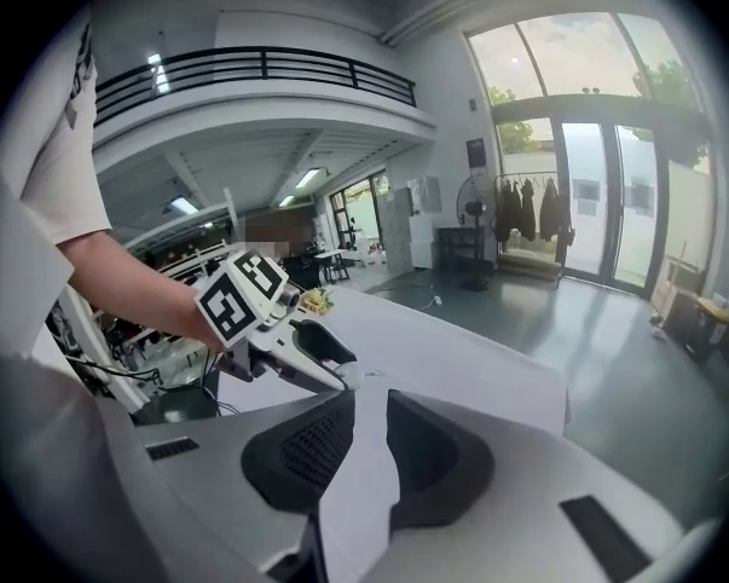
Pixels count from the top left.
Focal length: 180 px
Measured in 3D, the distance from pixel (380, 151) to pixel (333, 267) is 3.19m.
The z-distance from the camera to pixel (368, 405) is 0.34m.
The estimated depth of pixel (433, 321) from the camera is 0.57m.
